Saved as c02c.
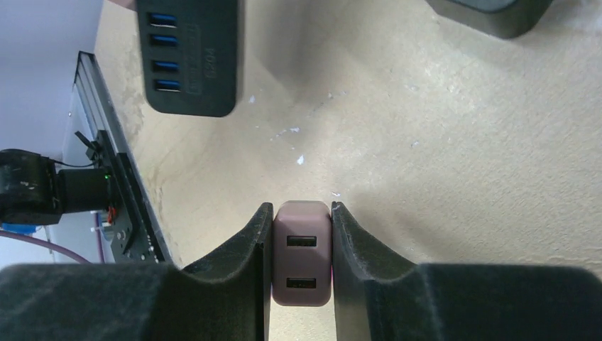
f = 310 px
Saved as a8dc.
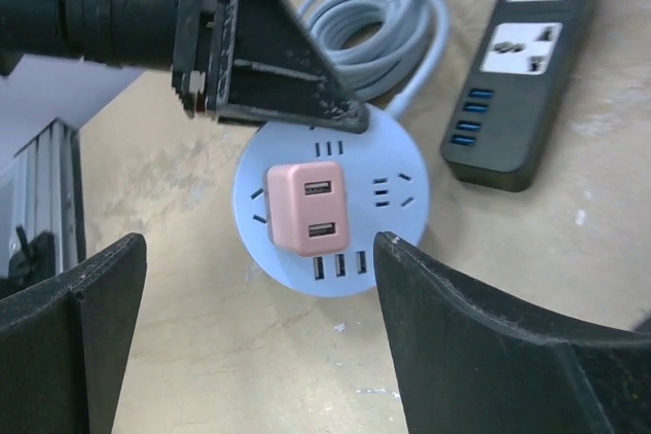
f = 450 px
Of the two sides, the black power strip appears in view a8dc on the right.
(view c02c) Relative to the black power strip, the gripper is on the right.
